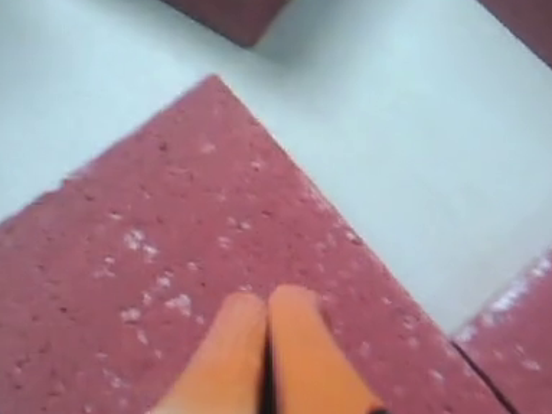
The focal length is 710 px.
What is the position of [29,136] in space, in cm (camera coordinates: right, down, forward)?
(-10.0, -2.9, 28.9)

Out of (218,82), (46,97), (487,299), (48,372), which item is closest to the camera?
(48,372)

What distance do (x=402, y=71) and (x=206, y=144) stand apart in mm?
104

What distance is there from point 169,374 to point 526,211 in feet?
0.49

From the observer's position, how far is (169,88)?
29.4 centimetres

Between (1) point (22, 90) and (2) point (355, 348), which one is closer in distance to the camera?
(2) point (355, 348)

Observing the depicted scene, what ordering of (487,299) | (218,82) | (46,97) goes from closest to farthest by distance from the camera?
(218,82) < (487,299) < (46,97)

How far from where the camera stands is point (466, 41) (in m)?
0.30

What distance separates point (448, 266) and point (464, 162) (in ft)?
0.14

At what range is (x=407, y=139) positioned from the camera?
0.936ft

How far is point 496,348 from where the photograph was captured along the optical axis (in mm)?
212

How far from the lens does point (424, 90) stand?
29.2cm

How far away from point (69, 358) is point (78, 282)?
0.02 metres

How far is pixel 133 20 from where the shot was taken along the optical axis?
305 mm

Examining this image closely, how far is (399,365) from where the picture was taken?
211 millimetres

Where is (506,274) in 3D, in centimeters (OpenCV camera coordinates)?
(8.6, 2.5, 26.8)

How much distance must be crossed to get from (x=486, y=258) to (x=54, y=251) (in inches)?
6.10

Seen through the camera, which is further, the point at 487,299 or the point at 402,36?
the point at 402,36

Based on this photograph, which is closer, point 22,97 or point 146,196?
point 146,196

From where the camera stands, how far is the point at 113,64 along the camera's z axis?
29.8cm

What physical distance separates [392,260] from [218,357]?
18.4 centimetres

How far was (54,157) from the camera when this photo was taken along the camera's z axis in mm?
286

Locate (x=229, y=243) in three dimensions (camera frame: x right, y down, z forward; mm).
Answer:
(-14, 11, 223)
